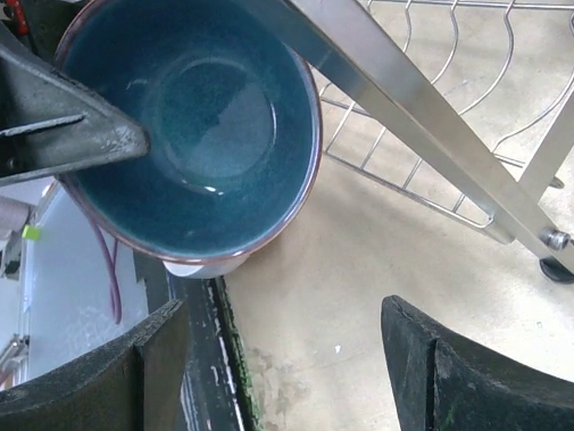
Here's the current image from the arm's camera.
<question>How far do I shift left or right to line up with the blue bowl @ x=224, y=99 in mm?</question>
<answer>32 mm to the left</answer>
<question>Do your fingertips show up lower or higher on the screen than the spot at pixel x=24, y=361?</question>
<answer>higher</answer>
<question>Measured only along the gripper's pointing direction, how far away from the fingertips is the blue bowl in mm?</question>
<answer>135 mm</answer>
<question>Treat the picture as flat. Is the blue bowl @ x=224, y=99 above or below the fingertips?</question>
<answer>above</answer>
